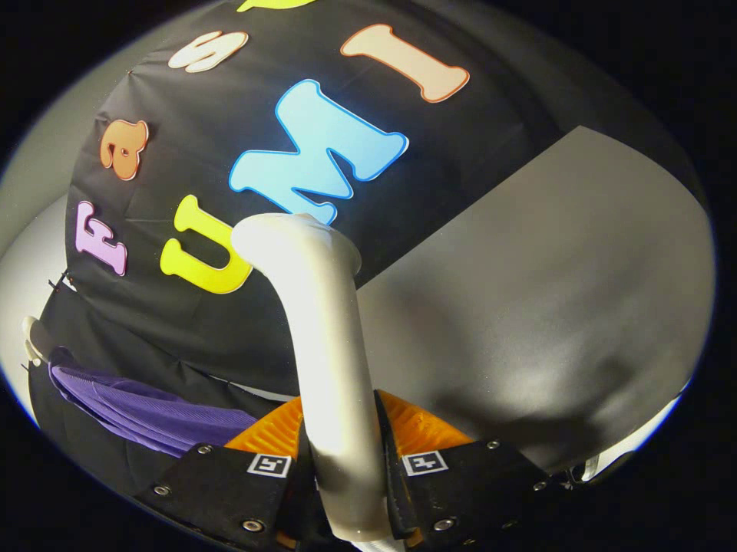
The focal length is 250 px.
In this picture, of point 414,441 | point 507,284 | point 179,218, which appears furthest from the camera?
point 179,218

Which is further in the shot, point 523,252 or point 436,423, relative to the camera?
point 523,252

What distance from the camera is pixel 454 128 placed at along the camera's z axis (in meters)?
0.46

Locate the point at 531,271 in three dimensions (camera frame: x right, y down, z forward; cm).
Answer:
(14.3, -0.6, 18.7)

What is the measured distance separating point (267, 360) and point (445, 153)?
1.00 meters

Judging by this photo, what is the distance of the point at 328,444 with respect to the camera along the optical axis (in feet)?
0.27

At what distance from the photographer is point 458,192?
56.4cm

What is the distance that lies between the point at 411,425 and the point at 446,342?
0.14 m

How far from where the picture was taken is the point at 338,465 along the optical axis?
0.07 m

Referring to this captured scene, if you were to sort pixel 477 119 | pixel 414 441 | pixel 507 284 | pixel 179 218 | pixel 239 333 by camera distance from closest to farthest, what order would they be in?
1. pixel 414 441
2. pixel 507 284
3. pixel 477 119
4. pixel 179 218
5. pixel 239 333

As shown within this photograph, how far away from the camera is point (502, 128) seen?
443mm

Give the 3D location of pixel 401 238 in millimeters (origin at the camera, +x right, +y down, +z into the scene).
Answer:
(85, -113, 642)

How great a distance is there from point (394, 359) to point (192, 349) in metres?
0.95

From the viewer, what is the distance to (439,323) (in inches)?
9.48

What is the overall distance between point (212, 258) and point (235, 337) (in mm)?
372

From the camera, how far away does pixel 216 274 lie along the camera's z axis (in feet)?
2.21

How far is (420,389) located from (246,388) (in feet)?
3.44

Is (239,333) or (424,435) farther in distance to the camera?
(239,333)

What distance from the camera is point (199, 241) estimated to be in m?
0.60

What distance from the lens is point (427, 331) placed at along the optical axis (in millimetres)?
248

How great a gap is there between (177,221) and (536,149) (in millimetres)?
1006

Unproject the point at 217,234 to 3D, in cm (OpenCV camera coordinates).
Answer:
(-41.0, -13.5, 59.6)

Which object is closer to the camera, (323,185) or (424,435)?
(424,435)
